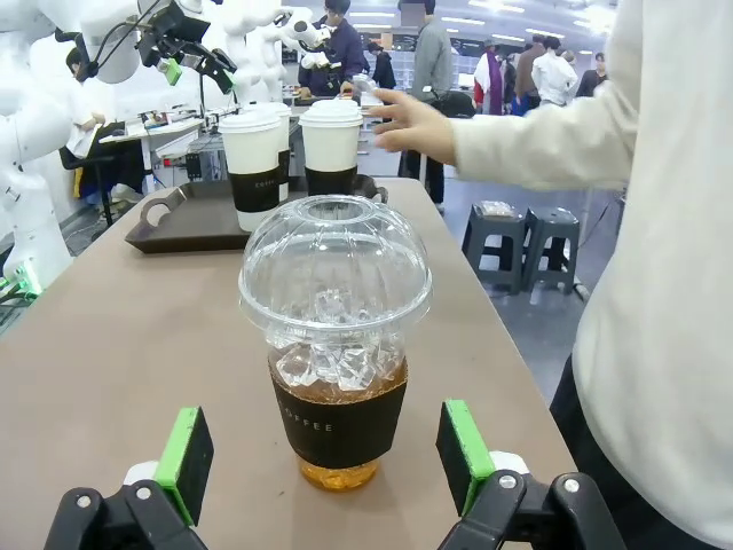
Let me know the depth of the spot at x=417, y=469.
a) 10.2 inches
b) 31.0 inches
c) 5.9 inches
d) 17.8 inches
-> a) 10.2 inches
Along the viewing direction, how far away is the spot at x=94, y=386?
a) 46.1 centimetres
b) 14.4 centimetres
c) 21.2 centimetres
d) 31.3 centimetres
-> d) 31.3 centimetres
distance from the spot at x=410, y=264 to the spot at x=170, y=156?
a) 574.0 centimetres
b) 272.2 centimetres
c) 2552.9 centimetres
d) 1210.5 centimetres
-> b) 272.2 centimetres
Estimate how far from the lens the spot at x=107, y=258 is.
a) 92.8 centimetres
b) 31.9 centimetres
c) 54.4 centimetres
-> c) 54.4 centimetres
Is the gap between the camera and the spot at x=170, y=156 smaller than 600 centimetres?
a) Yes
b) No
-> a) Yes
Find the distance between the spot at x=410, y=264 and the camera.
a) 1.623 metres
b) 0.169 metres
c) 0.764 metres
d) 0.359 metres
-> b) 0.169 metres
